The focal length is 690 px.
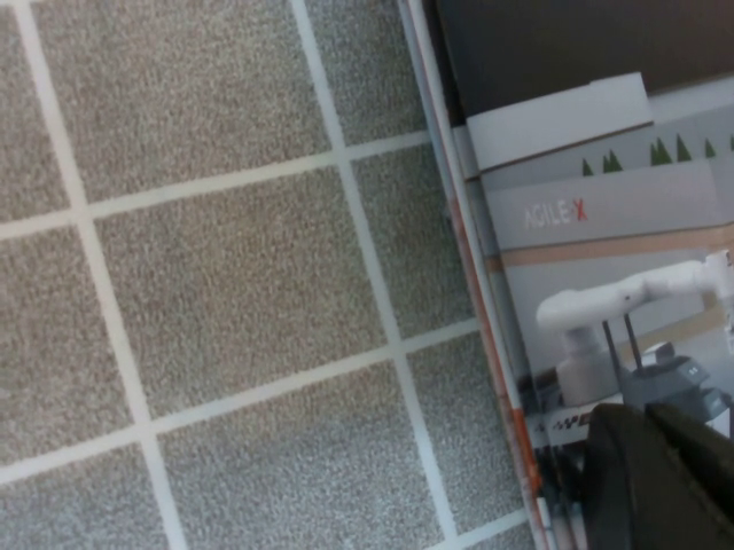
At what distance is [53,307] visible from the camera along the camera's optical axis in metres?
0.11

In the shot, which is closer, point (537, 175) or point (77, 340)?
point (77, 340)

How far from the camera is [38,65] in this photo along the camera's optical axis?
0.11 meters

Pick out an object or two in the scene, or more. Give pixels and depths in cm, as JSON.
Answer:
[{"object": "book", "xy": [596, 229], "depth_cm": 13.5}]

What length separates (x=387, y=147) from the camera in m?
0.13

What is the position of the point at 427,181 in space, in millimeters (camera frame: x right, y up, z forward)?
(12, 19, 131)

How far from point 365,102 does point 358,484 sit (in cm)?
6.9

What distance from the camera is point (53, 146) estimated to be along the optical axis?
11.3 centimetres

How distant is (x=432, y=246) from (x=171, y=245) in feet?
0.15

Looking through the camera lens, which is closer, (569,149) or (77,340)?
(77,340)

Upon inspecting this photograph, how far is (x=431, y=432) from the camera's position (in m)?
0.13

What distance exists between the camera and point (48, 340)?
11.1cm

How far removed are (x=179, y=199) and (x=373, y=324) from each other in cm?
4.0

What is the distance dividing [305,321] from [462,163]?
4.5 cm

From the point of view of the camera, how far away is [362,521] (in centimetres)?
12.2

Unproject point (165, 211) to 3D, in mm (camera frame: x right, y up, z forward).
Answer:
(-33, 12, 117)

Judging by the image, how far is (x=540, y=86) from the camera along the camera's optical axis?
0.448ft
